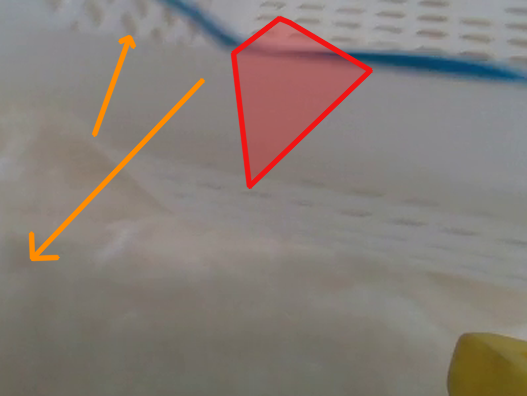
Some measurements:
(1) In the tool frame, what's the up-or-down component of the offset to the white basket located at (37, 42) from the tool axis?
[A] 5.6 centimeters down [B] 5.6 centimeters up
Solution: [B] 5.6 centimeters up
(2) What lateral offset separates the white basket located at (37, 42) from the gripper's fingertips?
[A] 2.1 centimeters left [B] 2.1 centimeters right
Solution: [A] 2.1 centimeters left
